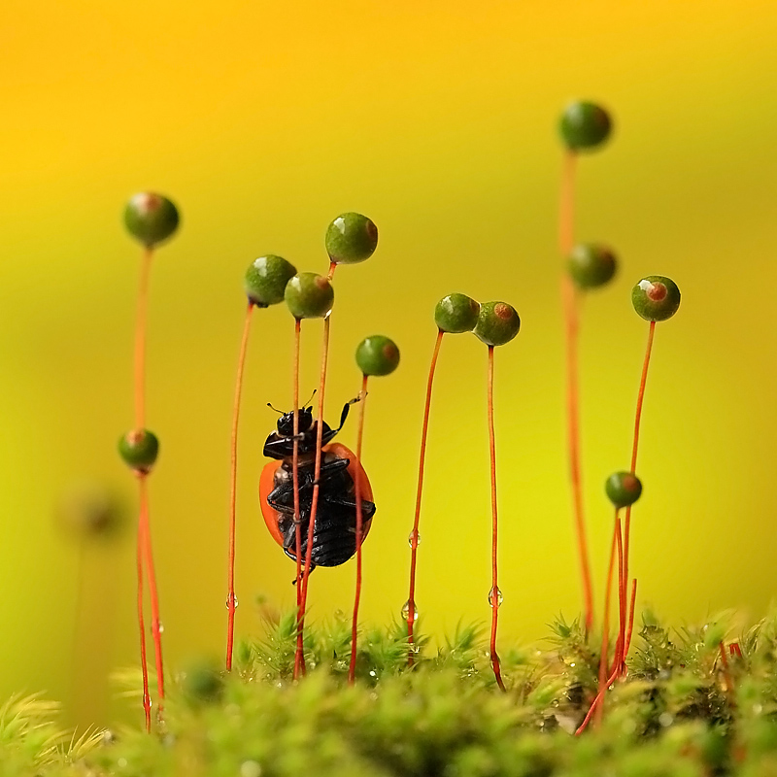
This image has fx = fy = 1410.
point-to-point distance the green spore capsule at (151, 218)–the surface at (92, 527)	1.1 in
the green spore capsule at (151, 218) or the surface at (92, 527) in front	The green spore capsule at (151, 218)
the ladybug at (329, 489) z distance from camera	2.6 in
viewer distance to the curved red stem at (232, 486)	2.3 in
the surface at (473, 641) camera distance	2.6 in
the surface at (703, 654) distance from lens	2.4 in
